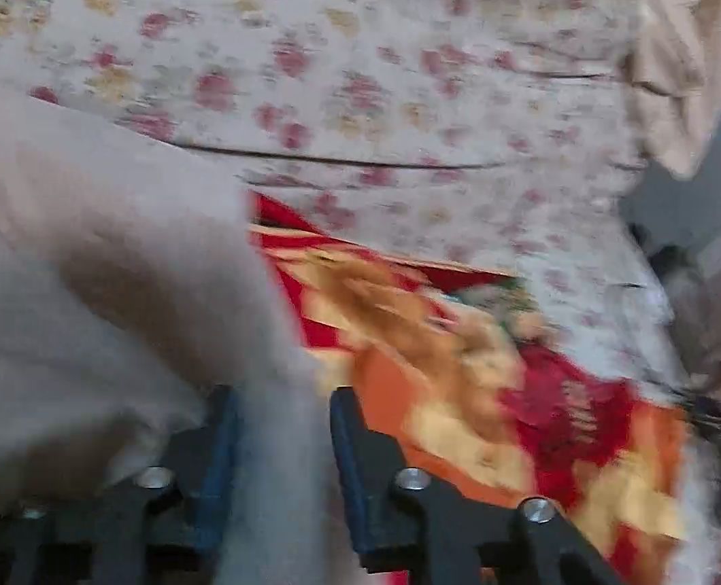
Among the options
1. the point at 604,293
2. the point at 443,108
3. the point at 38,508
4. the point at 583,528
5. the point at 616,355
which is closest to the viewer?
the point at 38,508

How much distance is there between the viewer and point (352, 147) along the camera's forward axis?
0.308 meters

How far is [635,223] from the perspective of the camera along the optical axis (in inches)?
26.11

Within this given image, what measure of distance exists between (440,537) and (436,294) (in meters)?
0.268

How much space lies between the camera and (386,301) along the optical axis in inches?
11.05

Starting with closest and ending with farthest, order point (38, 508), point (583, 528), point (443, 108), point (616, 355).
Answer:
point (38, 508) < point (583, 528) < point (443, 108) < point (616, 355)

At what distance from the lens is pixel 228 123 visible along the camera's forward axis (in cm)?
25.5

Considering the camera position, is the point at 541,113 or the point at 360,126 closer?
the point at 360,126

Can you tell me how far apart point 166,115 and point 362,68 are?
0.153m

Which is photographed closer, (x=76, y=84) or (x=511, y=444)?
(x=76, y=84)

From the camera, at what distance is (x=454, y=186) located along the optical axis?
37.9cm

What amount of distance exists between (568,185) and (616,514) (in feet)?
1.272

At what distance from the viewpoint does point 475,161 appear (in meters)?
0.376

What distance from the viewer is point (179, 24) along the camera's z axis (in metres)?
0.209

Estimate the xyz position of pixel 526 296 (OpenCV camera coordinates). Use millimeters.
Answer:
(168, 4, 399)

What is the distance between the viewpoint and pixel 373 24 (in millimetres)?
290

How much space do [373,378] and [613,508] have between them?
0.262 meters

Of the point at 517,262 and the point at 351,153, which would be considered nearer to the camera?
the point at 351,153

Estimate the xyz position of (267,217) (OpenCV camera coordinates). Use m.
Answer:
(-0.065, -0.053, 0.286)

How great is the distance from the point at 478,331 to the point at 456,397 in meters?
0.070

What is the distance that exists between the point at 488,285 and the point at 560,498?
210mm

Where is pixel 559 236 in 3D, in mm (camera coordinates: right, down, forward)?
(251, -68, 479)

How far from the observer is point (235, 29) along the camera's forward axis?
0.758 ft
